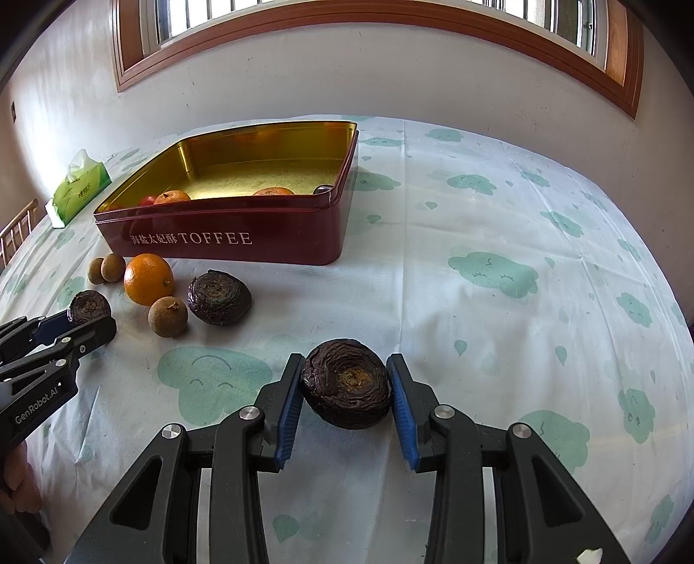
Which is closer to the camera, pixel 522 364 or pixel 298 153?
pixel 522 364

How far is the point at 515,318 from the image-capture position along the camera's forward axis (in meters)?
0.145

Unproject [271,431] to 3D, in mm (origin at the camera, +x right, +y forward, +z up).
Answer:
(-22, 68, -40)

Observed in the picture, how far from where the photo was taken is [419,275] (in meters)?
0.168

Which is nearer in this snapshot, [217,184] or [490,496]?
[490,496]

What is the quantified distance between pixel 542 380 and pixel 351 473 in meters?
0.116

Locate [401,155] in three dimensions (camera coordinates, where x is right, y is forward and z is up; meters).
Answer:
(0.069, 0.301, 0.176)

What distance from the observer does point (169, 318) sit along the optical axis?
0.414 feet

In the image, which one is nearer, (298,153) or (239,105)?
(298,153)

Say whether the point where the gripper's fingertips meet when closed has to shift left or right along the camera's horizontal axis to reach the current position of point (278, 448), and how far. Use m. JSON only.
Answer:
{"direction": "left", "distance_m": 0.020}

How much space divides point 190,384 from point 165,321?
0.038 m

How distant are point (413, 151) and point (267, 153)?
0.622 ft

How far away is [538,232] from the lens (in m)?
0.206

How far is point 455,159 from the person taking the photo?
30.5 centimetres

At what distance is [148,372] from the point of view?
121mm

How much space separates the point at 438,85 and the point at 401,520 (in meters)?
0.663

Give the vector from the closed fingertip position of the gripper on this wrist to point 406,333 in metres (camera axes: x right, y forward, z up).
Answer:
(0.031, 0.012, 0.016)

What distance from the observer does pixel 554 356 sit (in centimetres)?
12.7

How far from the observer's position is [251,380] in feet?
0.405

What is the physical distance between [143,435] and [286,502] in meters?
0.085

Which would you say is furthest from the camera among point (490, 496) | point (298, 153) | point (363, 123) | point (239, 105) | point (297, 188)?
point (239, 105)

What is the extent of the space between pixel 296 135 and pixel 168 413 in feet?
0.957

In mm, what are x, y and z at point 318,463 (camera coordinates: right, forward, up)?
(-12, 99, -73)

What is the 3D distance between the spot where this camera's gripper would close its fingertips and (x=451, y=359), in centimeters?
5.4

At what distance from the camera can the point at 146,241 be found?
0.171 m

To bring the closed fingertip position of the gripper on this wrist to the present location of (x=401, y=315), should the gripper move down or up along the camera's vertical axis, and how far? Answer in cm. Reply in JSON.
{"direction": "up", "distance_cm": 2.5}

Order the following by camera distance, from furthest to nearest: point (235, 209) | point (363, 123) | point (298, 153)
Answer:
point (363, 123)
point (298, 153)
point (235, 209)
